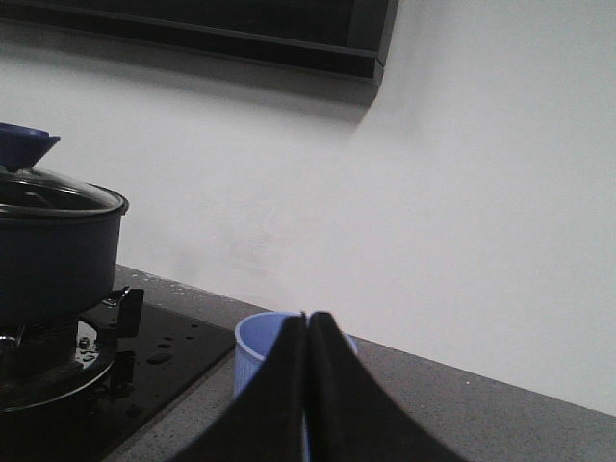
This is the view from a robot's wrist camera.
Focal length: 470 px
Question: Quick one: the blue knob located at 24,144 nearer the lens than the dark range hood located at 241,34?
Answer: yep

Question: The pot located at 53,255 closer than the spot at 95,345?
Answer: yep

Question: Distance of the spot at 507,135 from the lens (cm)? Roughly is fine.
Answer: The depth is 52cm.

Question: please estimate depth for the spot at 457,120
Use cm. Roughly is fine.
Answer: The camera is 53cm from the spot at 457,120.

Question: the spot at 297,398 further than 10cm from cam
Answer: nope

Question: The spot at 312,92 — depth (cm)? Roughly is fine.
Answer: Looks like 57cm.

